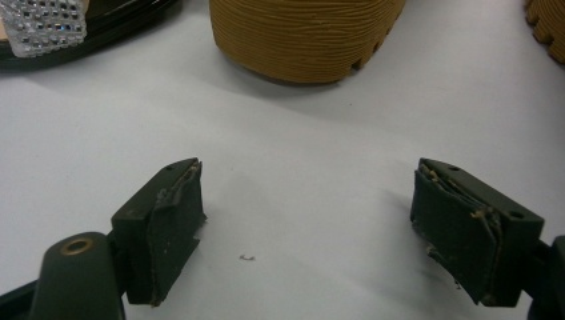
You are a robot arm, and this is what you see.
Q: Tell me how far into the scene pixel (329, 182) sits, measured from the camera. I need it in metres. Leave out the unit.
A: 0.112
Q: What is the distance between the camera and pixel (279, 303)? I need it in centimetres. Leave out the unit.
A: 8.9
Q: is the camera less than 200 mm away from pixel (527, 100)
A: yep
